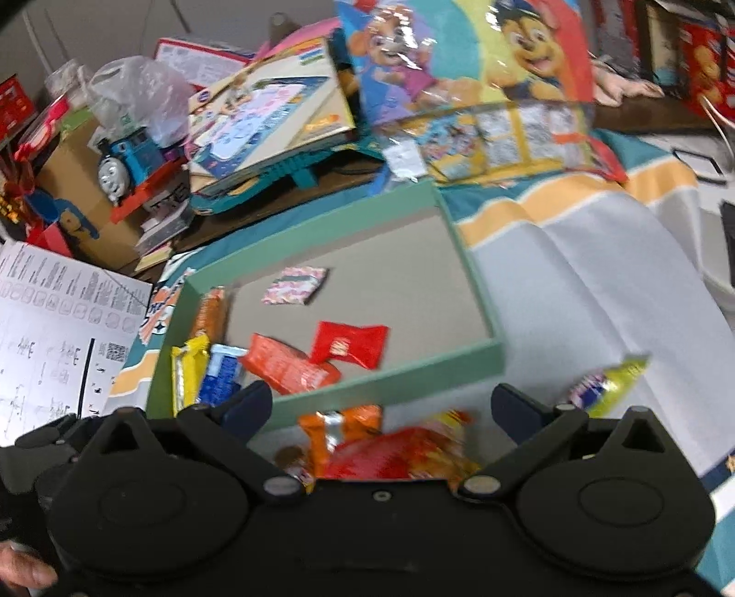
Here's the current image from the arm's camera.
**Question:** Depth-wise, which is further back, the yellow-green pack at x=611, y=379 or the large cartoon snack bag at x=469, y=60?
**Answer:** The large cartoon snack bag, by depth.

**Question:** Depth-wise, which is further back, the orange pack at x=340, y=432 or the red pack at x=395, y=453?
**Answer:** The orange pack, by depth.

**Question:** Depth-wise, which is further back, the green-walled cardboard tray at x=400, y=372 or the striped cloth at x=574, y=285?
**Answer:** The striped cloth, by depth.

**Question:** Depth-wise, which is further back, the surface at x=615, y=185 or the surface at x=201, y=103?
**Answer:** The surface at x=201, y=103, by depth.

